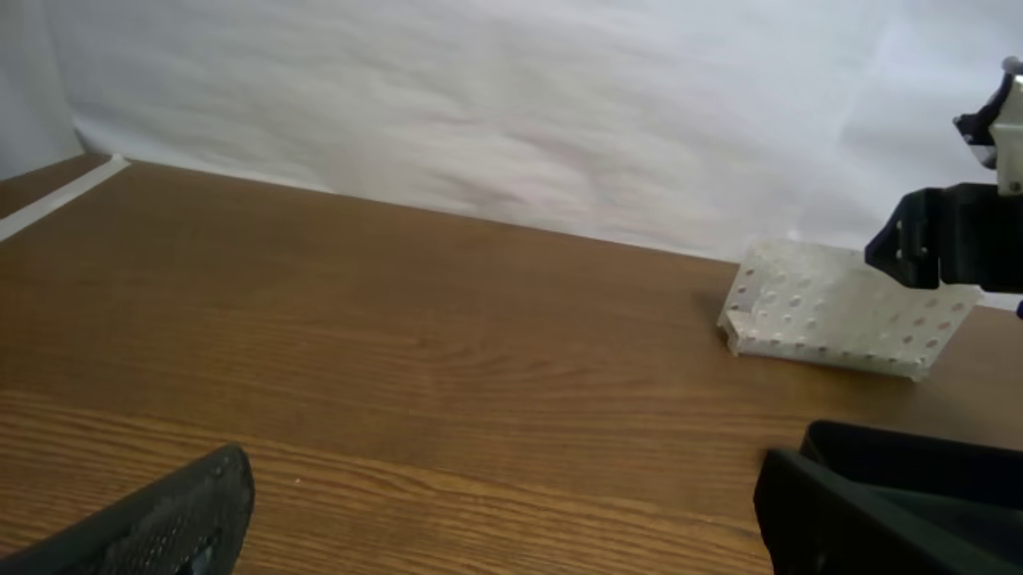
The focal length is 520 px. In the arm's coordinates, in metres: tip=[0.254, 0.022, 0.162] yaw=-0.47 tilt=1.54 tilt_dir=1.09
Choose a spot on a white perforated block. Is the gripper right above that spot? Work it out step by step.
White perforated block: at (819, 310)
Spot straight below the gripper: below the image
Gap right in the image ≈ 0.275 m
Gap up in the image ≈ 0.331 m
Image right, in the arm's axes = (cos(yaw), sin(yaw)) = (cos(-0.47), sin(-0.47)) = (0.892, -0.453)
Image up, in the arm's axes = (-sin(yaw), cos(yaw)) = (0.453, 0.892)
Move = gap right * image right + gap up * image up = 0.275 * (0.892, -0.453) + 0.331 * (0.453, 0.892) = (0.395, 0.171) m
Target = tip + move = (0.254, 0.022) + (0.395, 0.171) = (0.649, 0.193) m
Length of the move = sqrt(0.395^2 + 0.171^2) = 0.430 m
Lined up (within 0.02 m)? 0.430 >= 0.02, so no
